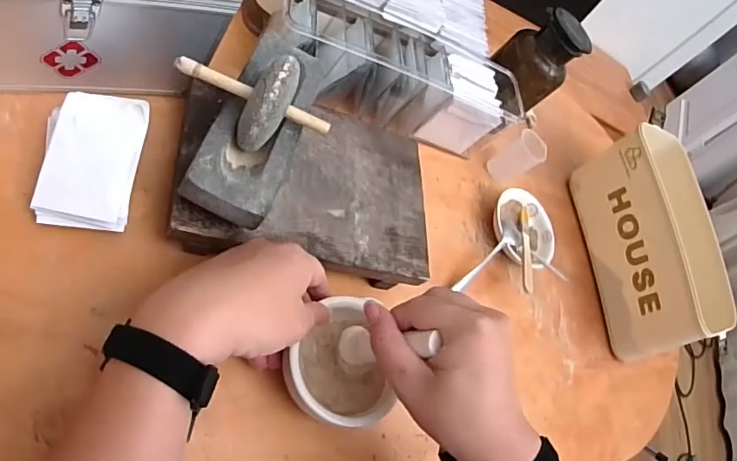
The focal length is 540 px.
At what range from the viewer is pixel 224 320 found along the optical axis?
280 millimetres

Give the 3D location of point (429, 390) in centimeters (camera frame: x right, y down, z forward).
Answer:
(3.9, 9.6, 31.2)

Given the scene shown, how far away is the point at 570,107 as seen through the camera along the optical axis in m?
0.88

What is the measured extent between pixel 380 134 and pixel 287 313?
0.26 meters

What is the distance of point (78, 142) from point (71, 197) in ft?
0.14

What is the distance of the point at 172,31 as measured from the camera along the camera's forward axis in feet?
1.21

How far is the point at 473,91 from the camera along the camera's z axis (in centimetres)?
56.5

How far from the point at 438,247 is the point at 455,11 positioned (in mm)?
268

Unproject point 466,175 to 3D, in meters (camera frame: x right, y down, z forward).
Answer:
(0.119, -0.064, 0.632)

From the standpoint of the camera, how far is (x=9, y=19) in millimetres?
298

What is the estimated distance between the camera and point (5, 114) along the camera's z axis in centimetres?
35.5

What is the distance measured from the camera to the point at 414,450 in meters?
0.44

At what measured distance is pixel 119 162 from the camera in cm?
35.0

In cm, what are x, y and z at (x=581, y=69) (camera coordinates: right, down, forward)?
(78.3, -55.8, 176.2)

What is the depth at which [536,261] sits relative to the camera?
60.9 cm
